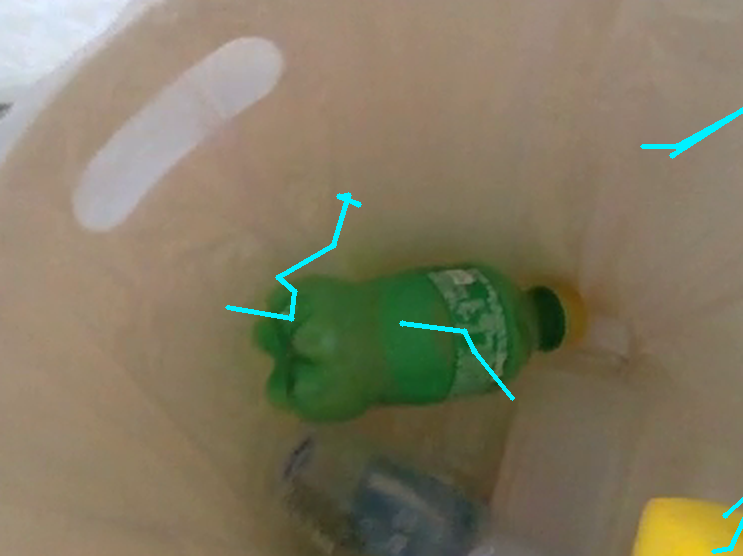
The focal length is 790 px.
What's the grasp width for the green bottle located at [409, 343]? About 59 mm
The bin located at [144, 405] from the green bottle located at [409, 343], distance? About 110 mm
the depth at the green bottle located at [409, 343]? About 326 mm
